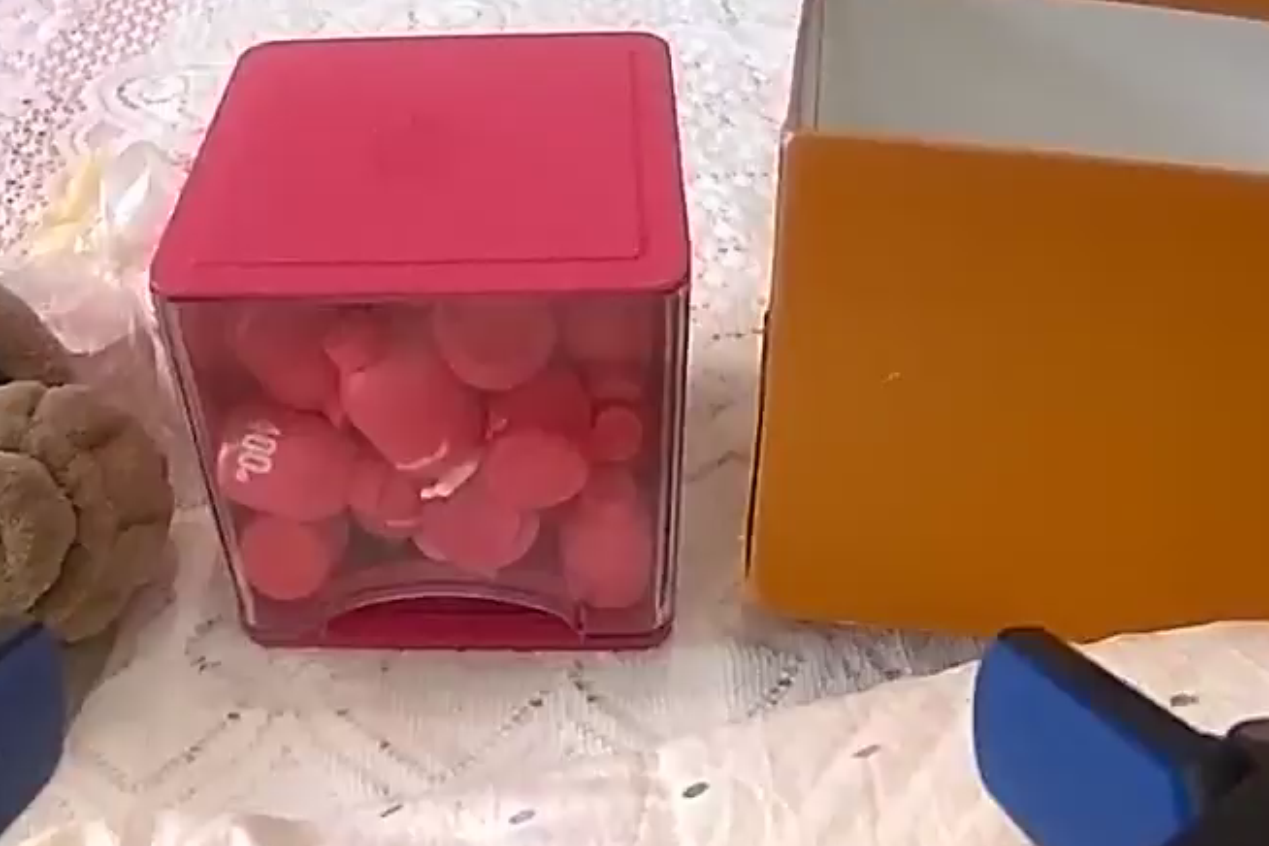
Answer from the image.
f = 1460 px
Q: To slide the red box located at (423, 257) toward the centre of the photo, which side of it should I push, right or left?
A: Left.
Q: Splitting the image down the middle and listing items per half, on which half's list, right or left, does the orange box located at (1188, 292) not appear?
A: Left.
